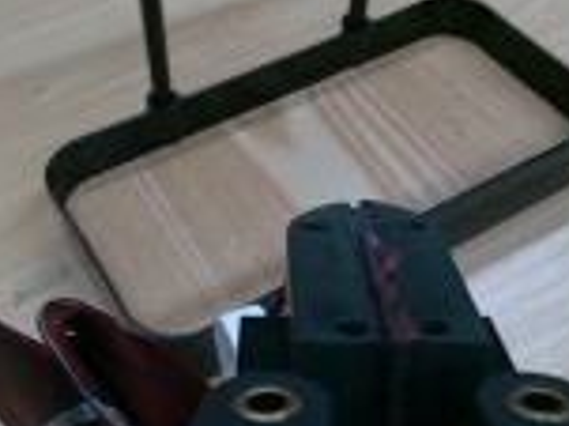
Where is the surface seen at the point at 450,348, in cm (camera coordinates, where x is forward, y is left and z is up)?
(8.2, -1.7, -1.4)

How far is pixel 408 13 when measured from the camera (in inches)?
13.89

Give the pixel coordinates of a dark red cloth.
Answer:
(88, 397)

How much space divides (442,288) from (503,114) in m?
0.259

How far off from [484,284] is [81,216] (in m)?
0.148

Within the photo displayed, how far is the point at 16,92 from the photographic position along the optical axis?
0.359 m

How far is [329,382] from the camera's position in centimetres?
8.3

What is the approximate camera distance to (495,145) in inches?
12.83

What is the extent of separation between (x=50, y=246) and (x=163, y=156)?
55mm

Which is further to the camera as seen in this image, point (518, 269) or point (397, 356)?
point (518, 269)

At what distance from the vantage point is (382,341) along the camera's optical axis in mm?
83

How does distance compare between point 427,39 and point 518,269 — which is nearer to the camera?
point 518,269

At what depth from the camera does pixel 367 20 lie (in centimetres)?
34.4

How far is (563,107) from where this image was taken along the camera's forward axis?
0.335 metres

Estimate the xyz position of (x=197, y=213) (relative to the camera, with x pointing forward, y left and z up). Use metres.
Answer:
(0.300, 0.032, 0.000)

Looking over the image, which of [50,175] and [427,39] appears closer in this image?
[50,175]

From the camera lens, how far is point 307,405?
0.236 feet
